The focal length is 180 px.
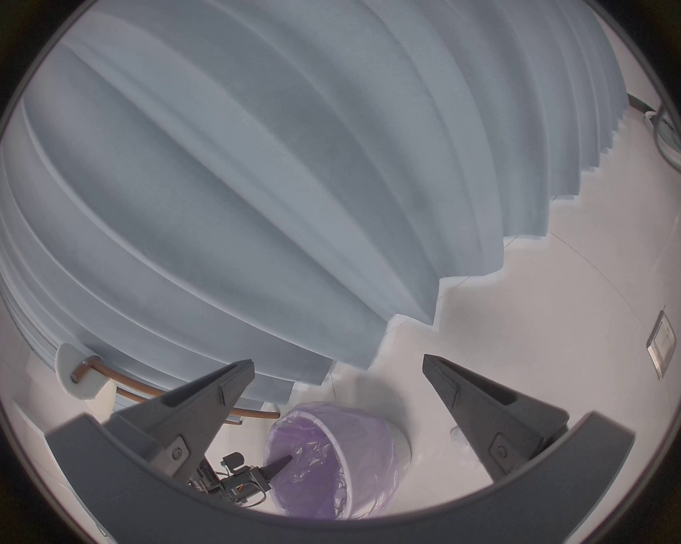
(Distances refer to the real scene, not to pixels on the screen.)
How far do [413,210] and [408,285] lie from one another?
0.450ft

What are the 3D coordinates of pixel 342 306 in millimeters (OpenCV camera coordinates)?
(5, 72, 387)

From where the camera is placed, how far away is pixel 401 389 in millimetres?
400

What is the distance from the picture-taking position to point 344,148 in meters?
0.20

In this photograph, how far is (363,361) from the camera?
44.5 cm

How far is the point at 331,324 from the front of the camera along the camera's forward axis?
36.9 centimetres

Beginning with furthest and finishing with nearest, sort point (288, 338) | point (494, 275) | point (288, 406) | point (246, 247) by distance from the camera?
1. point (288, 406)
2. point (494, 275)
3. point (288, 338)
4. point (246, 247)

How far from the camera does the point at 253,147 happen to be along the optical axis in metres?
0.16

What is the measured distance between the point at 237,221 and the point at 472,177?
0.34 metres

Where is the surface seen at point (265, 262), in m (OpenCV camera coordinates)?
(-0.112, -0.016, 0.266)

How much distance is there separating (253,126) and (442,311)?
0.52 meters

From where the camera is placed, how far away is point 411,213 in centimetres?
31.3

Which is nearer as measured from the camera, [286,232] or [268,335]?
[286,232]

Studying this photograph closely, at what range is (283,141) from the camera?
0.504 ft

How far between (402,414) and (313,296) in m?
0.36

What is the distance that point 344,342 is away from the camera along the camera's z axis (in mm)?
398

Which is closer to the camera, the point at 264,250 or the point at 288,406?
the point at 264,250

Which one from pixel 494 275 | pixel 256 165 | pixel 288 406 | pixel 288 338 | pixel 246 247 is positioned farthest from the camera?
pixel 288 406

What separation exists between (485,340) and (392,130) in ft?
1.44

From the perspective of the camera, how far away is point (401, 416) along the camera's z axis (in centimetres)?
35.9

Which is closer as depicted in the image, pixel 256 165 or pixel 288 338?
pixel 256 165

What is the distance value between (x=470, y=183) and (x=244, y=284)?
369 mm

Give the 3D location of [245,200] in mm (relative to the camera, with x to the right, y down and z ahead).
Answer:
(-134, -104, 233)
